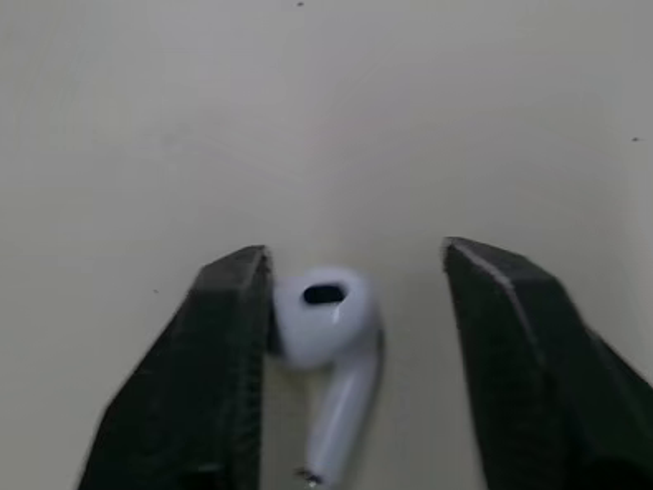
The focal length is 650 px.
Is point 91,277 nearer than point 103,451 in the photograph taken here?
No

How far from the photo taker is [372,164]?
104 millimetres

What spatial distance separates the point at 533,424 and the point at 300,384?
4.1 cm

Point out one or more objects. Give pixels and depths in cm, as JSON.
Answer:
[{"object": "white earbud", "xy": [329, 336], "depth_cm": 9.7}]

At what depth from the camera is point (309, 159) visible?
10.4 cm

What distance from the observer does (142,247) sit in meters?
0.10

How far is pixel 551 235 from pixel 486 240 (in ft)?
0.04

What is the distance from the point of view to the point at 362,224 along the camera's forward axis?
0.336 feet

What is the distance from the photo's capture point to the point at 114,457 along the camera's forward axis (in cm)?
6.4

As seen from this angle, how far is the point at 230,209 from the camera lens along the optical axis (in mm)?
103

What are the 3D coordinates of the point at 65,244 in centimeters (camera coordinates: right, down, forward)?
(-4.2, 0.0, 10.2)

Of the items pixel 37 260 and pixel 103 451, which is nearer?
pixel 103 451

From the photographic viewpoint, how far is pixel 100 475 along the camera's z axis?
0.205 ft

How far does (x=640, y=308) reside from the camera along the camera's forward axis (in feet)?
0.34

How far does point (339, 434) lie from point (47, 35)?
3.13 inches

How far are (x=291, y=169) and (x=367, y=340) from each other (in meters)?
0.03

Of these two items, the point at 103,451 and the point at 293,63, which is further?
the point at 293,63

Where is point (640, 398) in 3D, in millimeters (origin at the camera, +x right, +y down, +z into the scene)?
(32, 15, 67)
